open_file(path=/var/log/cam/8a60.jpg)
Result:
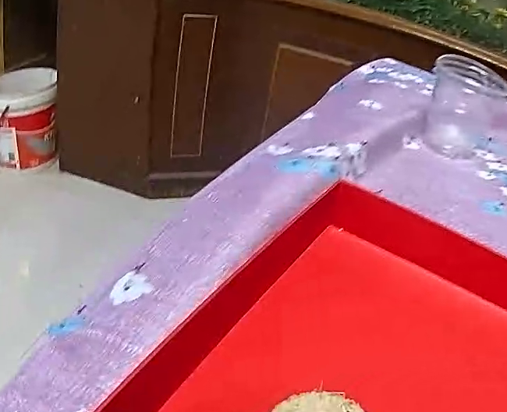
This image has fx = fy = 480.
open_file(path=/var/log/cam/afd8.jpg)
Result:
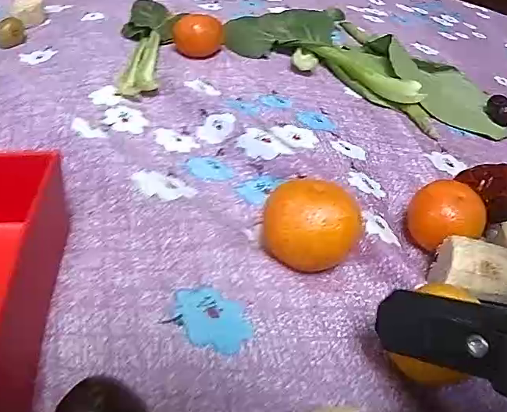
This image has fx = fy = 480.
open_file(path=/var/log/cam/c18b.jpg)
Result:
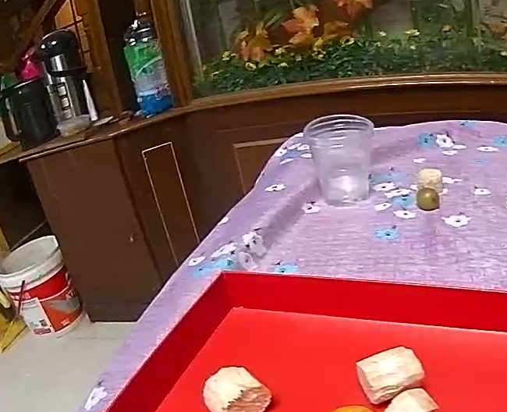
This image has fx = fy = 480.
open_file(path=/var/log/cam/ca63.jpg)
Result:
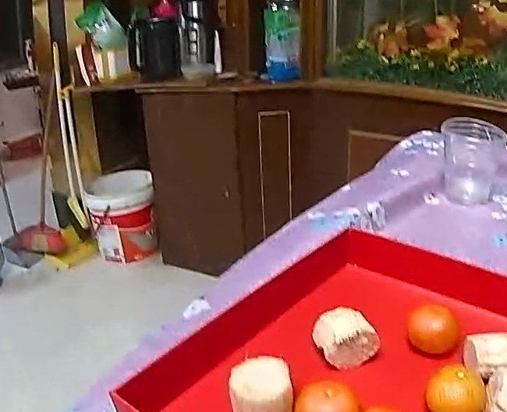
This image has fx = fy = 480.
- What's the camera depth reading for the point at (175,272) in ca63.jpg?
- 1.879 m
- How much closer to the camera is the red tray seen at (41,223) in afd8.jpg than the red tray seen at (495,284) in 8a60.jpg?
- 0.106 m
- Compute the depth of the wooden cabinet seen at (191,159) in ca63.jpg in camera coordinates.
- 1.690 m
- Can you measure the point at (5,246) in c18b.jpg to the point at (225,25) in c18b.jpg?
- 1.315 m
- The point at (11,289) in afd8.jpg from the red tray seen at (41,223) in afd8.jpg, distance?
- 0.032 m
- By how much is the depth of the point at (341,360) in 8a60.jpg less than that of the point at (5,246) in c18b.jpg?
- 1.729 m
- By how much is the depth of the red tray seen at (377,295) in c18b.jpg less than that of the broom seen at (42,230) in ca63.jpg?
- 1.846 m
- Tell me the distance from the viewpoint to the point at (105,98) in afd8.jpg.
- 0.255 m
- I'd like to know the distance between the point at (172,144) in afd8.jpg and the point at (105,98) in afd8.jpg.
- 0.061 m
